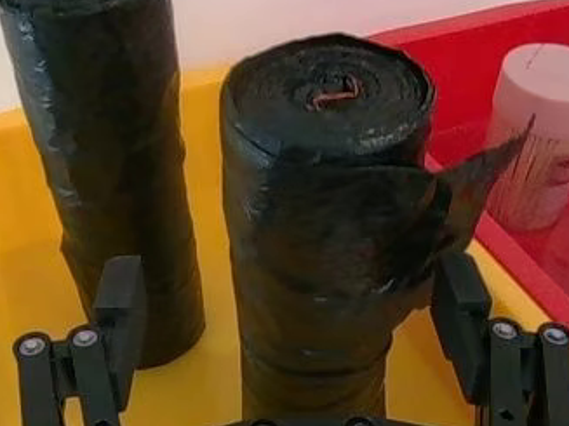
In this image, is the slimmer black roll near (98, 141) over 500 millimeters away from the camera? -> No.
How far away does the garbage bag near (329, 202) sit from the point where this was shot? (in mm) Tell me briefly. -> Around 140 millimeters.
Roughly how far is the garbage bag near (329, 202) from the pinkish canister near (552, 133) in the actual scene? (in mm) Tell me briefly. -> Looks like 203 millimeters.
